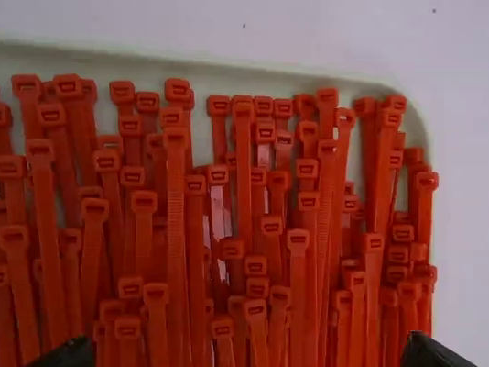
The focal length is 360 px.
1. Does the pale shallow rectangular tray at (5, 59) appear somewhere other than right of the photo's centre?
yes
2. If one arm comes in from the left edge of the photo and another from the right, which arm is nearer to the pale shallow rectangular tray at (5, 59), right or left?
left
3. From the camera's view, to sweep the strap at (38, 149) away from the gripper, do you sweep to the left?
yes
